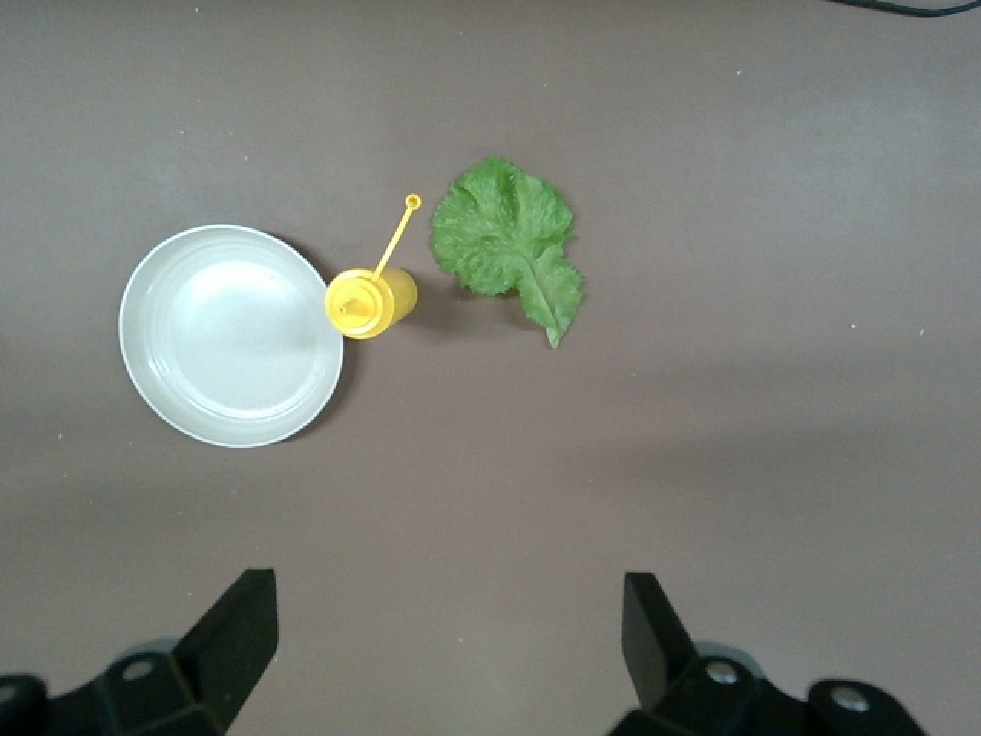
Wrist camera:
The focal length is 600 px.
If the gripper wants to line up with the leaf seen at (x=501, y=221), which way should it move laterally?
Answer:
Right
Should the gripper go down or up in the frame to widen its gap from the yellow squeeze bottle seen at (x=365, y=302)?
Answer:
Down
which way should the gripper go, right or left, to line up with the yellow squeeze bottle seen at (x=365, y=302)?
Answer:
Left
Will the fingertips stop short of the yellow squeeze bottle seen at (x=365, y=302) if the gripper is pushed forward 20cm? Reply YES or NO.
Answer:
YES
